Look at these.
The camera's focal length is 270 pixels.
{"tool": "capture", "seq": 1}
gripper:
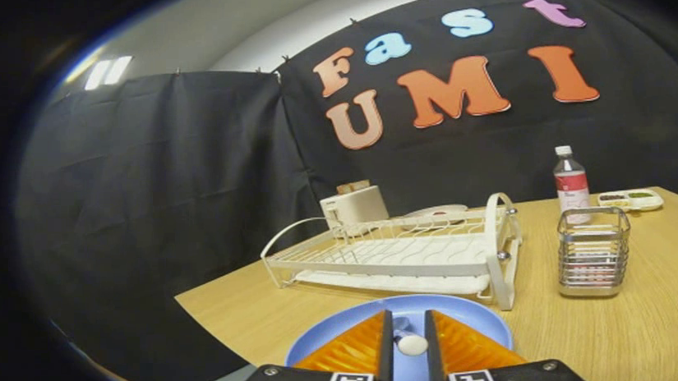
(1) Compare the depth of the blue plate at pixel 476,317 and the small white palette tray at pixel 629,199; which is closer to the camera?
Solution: The blue plate.
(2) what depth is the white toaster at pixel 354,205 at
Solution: 754 mm.
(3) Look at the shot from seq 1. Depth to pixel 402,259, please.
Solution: 430 mm.
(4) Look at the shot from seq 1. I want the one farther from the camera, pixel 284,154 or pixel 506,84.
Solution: Pixel 284,154.
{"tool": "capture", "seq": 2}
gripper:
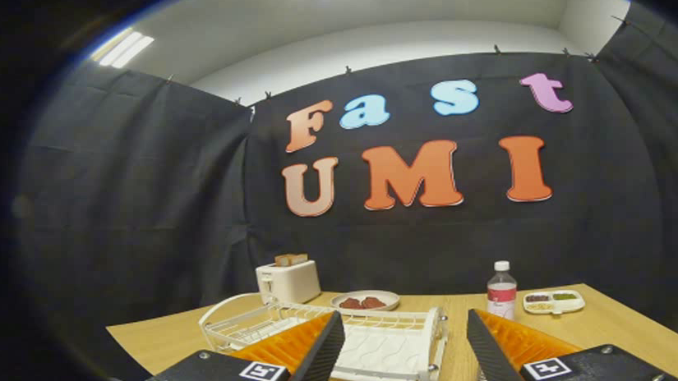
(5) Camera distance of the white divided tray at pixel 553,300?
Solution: 400 mm.
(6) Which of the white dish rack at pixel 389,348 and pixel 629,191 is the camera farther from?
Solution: Pixel 629,191.
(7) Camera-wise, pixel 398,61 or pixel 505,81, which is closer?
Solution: Pixel 505,81.
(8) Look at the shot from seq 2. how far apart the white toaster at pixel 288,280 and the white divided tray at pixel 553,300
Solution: 702 mm.
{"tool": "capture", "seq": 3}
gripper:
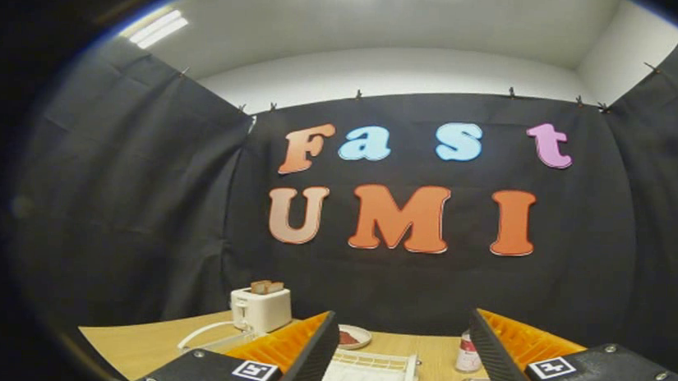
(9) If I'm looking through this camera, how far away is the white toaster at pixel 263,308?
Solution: 638 mm.
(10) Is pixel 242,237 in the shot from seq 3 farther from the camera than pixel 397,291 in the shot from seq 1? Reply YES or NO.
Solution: YES.
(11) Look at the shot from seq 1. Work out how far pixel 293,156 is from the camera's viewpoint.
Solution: 1332 mm.
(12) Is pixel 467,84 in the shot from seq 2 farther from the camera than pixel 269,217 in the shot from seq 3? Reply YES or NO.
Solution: NO.
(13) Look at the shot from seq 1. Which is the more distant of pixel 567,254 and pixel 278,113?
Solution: Pixel 278,113.
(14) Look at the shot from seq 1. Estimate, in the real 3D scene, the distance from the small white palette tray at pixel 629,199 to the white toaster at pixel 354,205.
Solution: 700 mm.
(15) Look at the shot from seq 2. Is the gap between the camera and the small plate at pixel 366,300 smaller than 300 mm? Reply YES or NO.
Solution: NO.
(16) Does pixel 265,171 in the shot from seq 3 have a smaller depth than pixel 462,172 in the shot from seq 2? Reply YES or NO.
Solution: NO.
